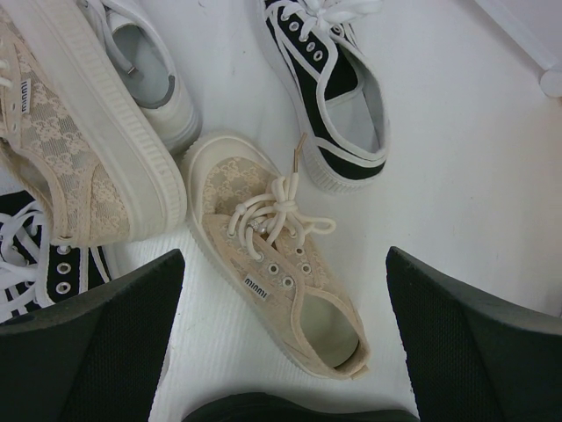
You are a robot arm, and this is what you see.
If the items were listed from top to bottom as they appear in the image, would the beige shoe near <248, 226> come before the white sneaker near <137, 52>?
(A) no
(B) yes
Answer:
A
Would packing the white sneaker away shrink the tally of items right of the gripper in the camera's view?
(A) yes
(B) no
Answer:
B
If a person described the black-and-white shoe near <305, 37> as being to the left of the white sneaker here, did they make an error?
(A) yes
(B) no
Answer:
A
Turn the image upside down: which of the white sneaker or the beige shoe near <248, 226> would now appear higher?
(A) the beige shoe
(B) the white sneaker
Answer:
A
